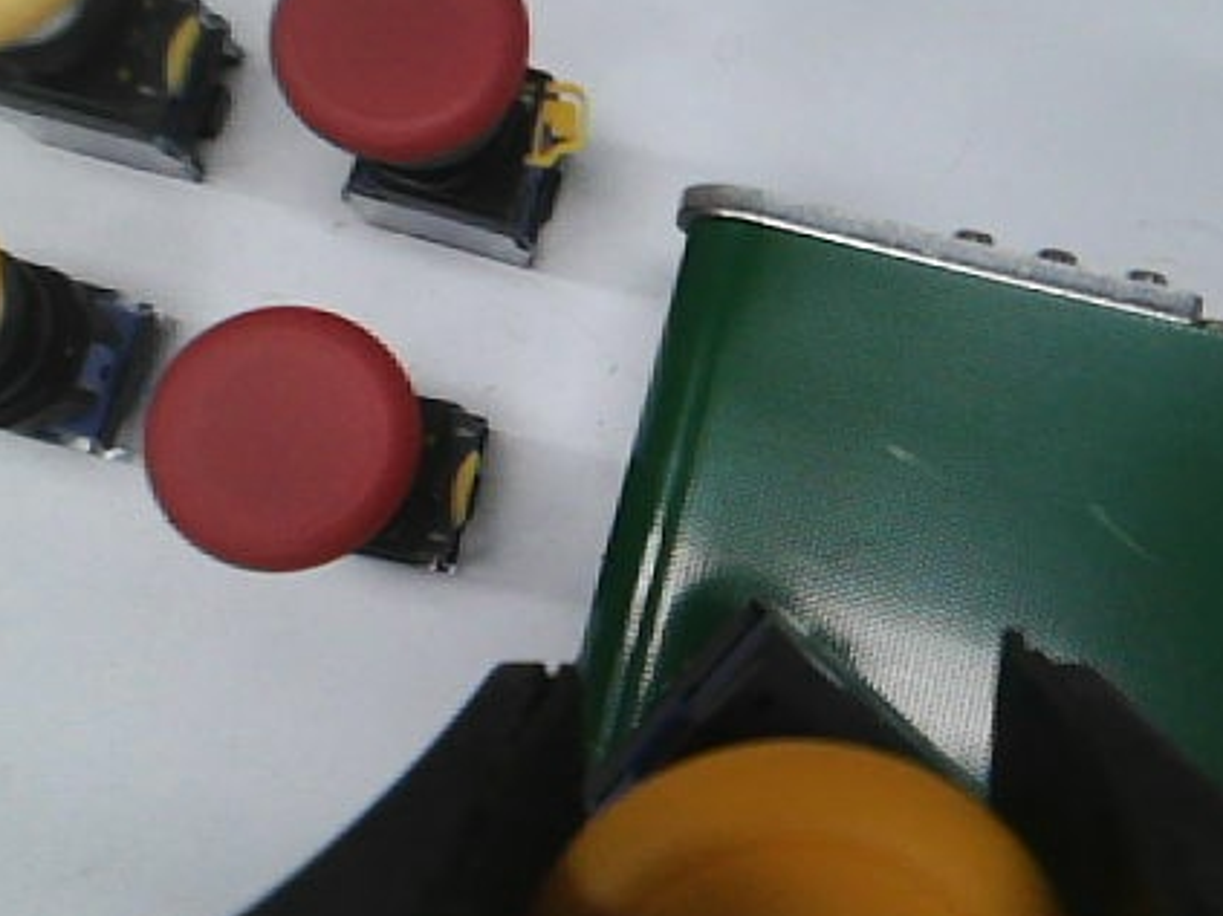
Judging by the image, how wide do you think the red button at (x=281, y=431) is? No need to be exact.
around 4cm
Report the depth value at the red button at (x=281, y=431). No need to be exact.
around 20cm
